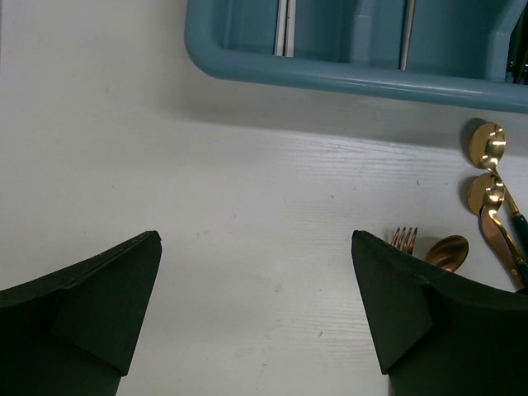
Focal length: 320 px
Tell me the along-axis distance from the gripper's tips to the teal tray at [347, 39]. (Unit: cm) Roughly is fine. 20cm
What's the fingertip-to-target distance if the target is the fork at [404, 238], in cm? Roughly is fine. 23cm
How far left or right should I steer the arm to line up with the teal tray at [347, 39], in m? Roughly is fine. Right: 0.08m
